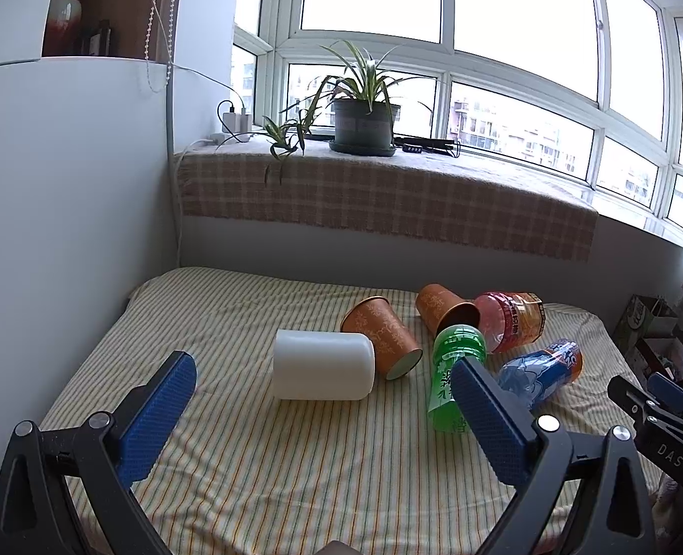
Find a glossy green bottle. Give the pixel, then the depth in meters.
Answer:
[442,386], 0.285 meters

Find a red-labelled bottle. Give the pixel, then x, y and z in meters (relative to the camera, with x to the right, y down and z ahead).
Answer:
(513, 320), at (0.218, 0.056, 0.347)

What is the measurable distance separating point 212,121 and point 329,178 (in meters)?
0.375

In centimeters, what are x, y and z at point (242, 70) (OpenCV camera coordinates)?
(-34.4, -74.8, 88.9)

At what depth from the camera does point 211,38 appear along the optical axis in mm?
526

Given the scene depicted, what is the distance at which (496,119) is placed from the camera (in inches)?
43.84

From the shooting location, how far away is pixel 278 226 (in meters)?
0.583

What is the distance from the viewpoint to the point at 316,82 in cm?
109.1

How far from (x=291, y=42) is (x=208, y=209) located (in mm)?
905

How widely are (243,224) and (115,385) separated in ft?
1.303

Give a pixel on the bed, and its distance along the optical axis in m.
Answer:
[269, 478], 0.224 m

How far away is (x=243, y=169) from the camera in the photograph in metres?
0.535

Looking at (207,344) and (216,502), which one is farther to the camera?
(207,344)

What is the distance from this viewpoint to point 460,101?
3.597 ft

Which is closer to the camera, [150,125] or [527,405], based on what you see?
[527,405]

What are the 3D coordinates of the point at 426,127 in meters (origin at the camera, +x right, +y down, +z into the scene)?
(0.373, -0.633, 1.174)

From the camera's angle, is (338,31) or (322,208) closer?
(322,208)

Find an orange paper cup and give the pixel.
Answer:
(382, 330)

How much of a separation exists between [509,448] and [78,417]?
0.378 m

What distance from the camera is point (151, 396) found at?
0.241ft

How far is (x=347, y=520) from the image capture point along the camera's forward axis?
0.641 feet

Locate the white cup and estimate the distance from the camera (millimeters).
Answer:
(323, 372), 278 millimeters
